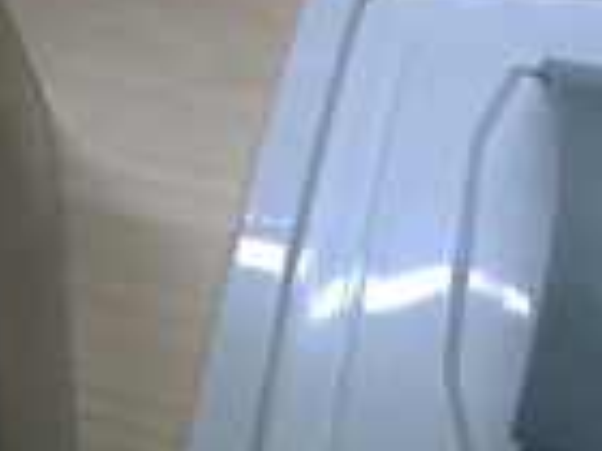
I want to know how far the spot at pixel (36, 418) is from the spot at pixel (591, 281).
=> About 126 millimetres apart.
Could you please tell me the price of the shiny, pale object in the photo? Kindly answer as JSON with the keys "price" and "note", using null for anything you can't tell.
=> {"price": null, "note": "The price can't be told from the photo."}
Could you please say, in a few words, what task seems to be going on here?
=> Unclear; no definite task is visible.
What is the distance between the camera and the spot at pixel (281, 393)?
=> Its depth is about 238 millimetres.
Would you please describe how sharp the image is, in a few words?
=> Rather soft and blurry.
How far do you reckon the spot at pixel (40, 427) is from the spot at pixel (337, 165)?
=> Around 108 millimetres.
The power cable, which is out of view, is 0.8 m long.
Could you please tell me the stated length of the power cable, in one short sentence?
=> The power cable is stated to be 0.8 m long.
